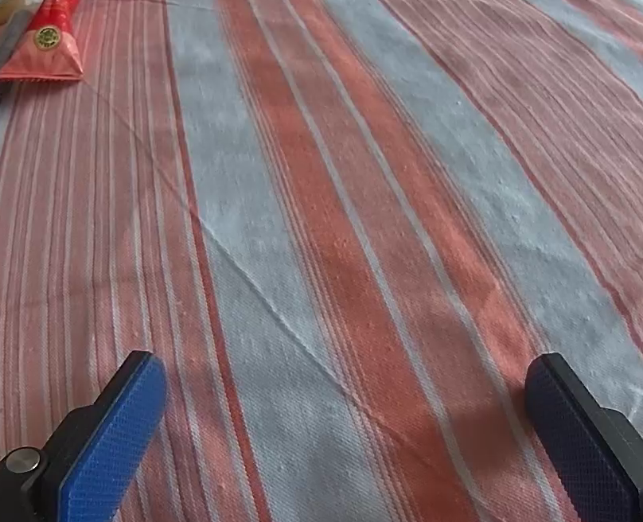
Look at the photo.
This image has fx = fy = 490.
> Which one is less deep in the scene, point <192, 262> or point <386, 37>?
Looks like point <192, 262>.
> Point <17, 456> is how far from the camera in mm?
It's roughly 70 mm from the lens.
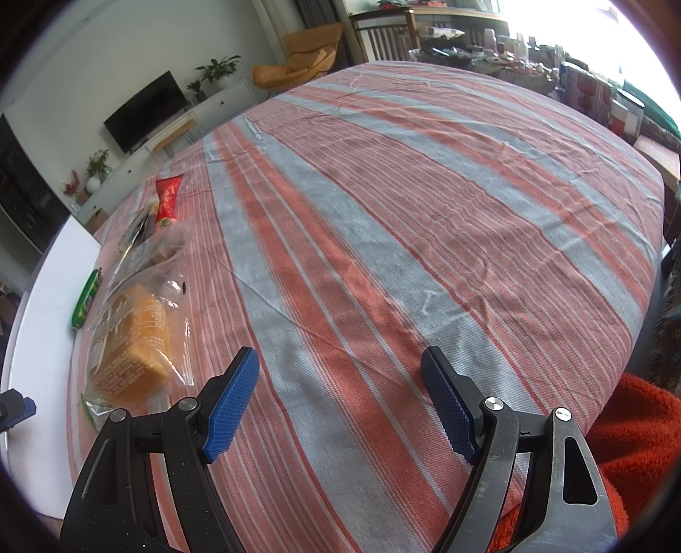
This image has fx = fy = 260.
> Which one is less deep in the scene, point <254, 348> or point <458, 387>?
Looks like point <458, 387>.
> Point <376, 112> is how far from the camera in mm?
It's roughly 292 mm from the lens.
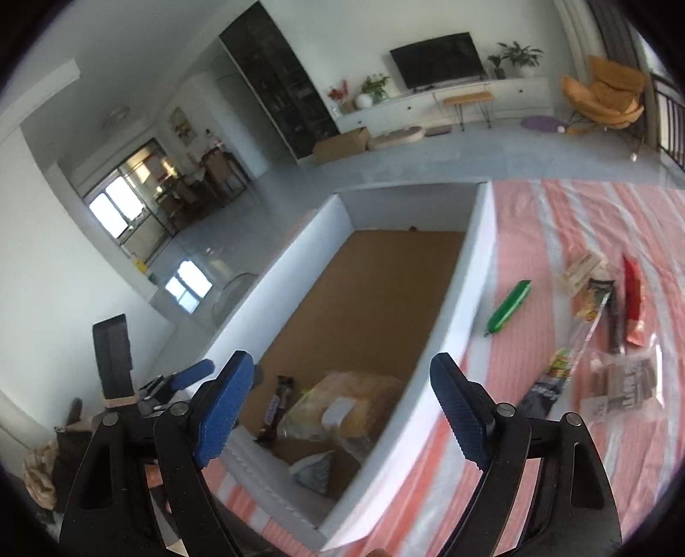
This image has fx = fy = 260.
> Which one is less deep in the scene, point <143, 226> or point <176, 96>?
Looks like point <176, 96>.
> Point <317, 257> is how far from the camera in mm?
It's roughly 483 mm from the lens.
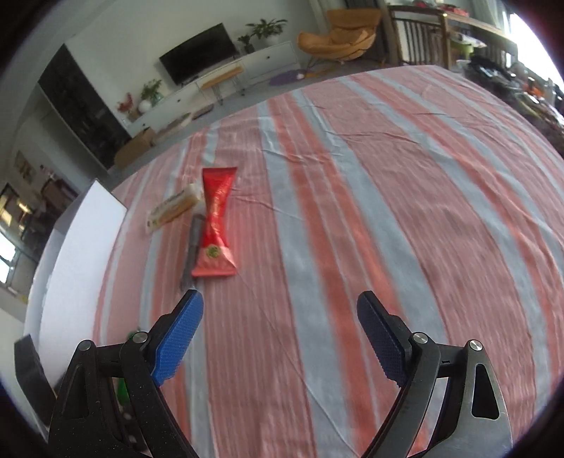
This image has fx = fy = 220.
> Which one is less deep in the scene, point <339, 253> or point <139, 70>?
Looks like point <339, 253>.
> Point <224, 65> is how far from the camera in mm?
It's roughly 1918 mm from the lens.
